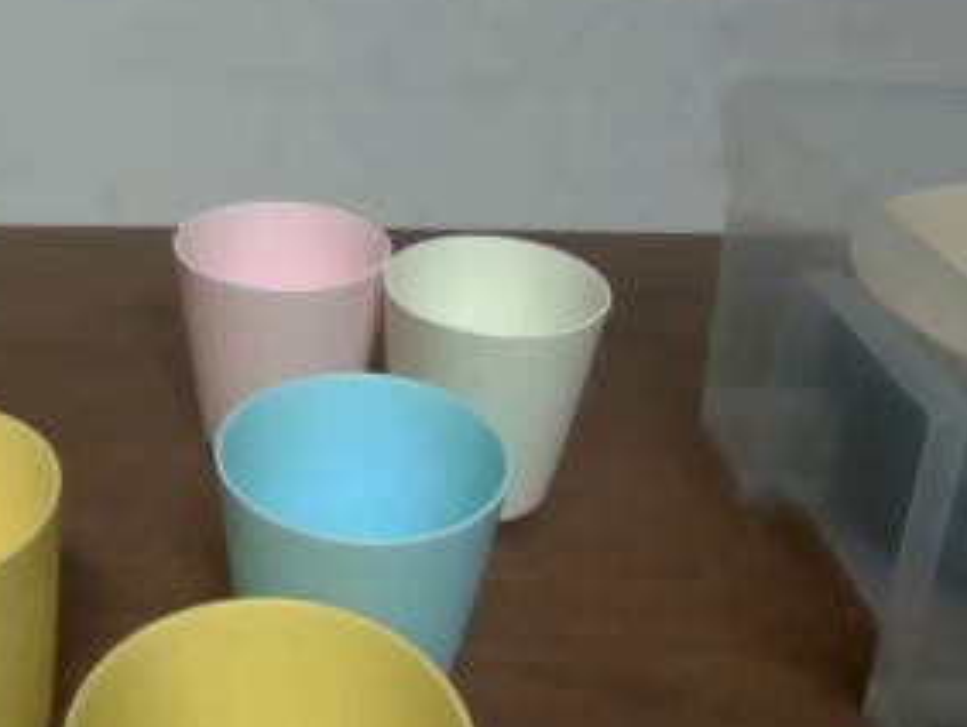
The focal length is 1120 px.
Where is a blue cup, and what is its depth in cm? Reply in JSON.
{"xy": [361, 464], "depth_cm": 32.2}
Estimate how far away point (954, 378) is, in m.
0.292
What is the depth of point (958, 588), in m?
0.298
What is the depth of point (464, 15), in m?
0.547
